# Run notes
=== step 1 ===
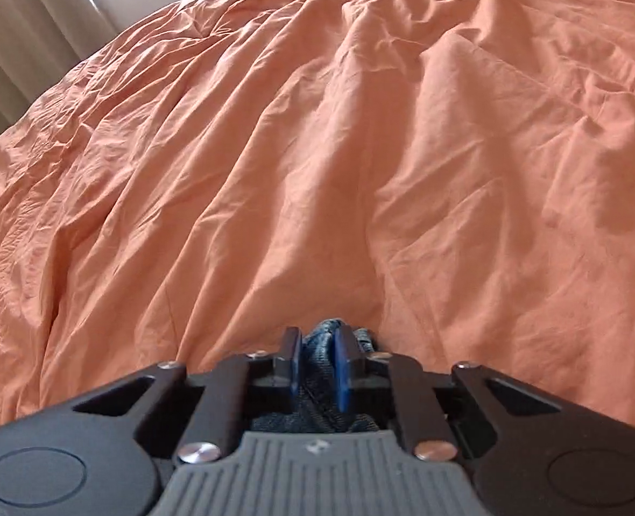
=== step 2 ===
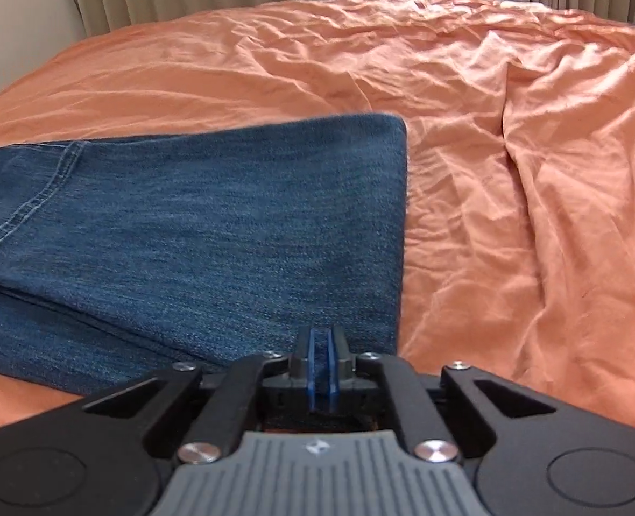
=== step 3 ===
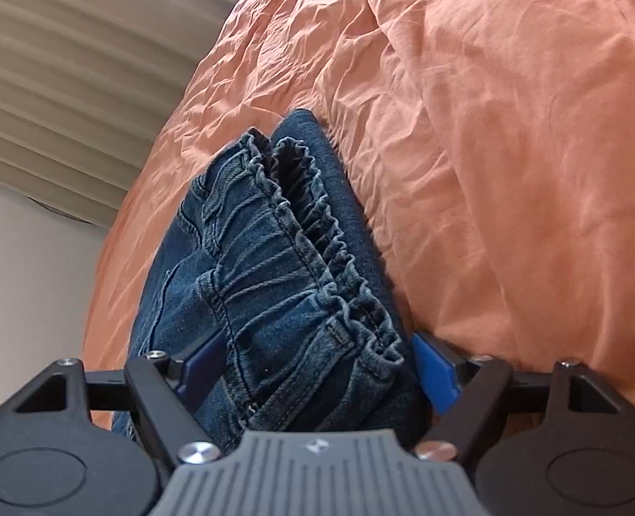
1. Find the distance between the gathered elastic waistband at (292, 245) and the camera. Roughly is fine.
The gathered elastic waistband at (292, 245) lies at roughly 0.16m from the camera.
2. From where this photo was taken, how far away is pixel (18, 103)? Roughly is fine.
Seen from the camera, pixel (18, 103) lies at a depth of 1.30m.
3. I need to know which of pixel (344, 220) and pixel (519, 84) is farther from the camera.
Out of pixel (344, 220) and pixel (519, 84), the one further from the camera is pixel (344, 220).
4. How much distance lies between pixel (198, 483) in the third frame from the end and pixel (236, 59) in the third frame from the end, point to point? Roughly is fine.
The vector from pixel (198, 483) in the third frame from the end to pixel (236, 59) in the third frame from the end has a length of 0.39m.
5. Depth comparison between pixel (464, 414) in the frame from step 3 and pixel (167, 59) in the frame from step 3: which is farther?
Checking pixel (464, 414) in the frame from step 3 against pixel (167, 59) in the frame from step 3, the farther from the camera turns out to be pixel (167, 59) in the frame from step 3.
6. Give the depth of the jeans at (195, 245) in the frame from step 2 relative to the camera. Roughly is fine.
The camera depth at the jeans at (195, 245) in the frame from step 2 is 0.23m.
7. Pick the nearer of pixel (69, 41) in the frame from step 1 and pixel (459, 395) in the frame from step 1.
For pixel (69, 41) in the frame from step 1 versus pixel (459, 395) in the frame from step 1, closer to the camera is pixel (459, 395) in the frame from step 1.
